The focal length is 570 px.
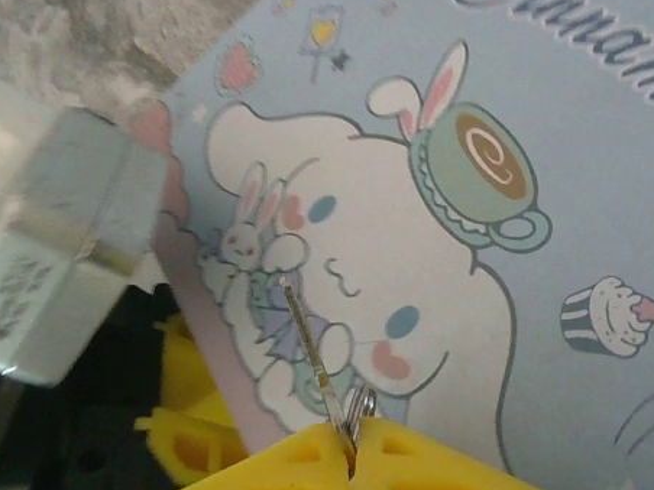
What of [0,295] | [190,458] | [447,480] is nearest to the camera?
[447,480]

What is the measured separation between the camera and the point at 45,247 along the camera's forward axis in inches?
4.33

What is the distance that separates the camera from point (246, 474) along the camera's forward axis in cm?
7.5

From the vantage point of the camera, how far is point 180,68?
30.2cm

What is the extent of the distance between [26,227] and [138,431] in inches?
2.56

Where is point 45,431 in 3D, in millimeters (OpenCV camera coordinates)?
(-70, 46, 142)

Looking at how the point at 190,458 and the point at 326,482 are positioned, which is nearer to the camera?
the point at 326,482

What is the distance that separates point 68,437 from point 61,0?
0.346 meters

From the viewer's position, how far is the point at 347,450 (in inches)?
3.22

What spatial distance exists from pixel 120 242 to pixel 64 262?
0.039 ft

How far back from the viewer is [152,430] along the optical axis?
148mm

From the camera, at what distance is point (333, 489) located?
7.0 centimetres

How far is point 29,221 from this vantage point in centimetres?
10.9

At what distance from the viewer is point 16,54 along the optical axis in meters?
0.401

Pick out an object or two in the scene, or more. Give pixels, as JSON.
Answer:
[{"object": "pale blue cartoon-printed tin", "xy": [575, 181]}, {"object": "thin silvery key", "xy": [314, 354]}]

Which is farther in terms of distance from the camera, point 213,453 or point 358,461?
point 213,453

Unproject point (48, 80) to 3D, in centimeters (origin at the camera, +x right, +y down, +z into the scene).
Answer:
(-18.0, -10.7, 36.9)

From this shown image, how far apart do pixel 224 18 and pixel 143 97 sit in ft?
0.206
